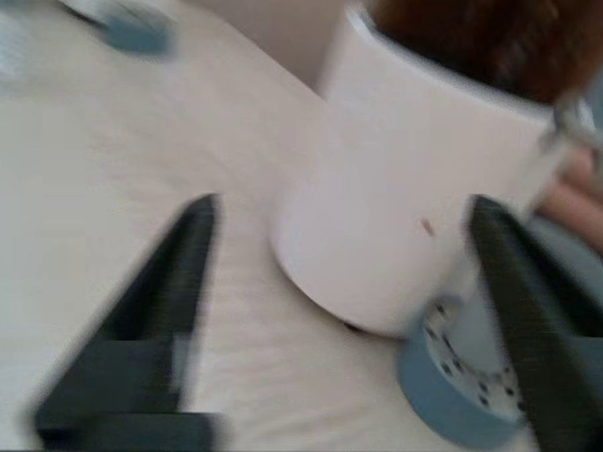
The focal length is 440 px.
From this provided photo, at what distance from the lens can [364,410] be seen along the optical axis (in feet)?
1.181

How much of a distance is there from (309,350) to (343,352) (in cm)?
3.3

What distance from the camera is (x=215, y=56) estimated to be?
93.4cm

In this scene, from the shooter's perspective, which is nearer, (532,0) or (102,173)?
(532,0)

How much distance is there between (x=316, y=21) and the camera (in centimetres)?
138.9

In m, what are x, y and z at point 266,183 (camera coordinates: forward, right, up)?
(0.591, -0.048, 0.056)

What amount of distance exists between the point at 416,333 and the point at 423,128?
0.627 ft

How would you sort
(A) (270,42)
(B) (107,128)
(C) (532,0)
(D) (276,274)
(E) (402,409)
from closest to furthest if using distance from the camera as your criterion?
(C) (532,0)
(E) (402,409)
(D) (276,274)
(B) (107,128)
(A) (270,42)

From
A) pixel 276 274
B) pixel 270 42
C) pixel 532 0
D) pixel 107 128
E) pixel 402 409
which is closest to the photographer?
pixel 532 0

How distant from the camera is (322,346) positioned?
39.9 centimetres

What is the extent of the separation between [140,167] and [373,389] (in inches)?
14.66

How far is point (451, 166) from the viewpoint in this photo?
0.312 m

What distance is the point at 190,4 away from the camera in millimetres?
1151

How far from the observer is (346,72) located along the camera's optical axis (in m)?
0.350

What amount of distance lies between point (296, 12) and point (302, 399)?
1266mm

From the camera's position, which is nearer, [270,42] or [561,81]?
[561,81]

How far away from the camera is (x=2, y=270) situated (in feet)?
1.185

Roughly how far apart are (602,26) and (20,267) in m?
0.473

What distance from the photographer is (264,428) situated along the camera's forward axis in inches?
12.66

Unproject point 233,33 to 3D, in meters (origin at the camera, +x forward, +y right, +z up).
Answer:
(1.102, -0.170, 0.485)

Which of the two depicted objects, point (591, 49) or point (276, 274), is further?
point (276, 274)

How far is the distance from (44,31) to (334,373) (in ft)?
2.595

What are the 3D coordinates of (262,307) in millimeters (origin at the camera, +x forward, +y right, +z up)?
(417, -37, -77)
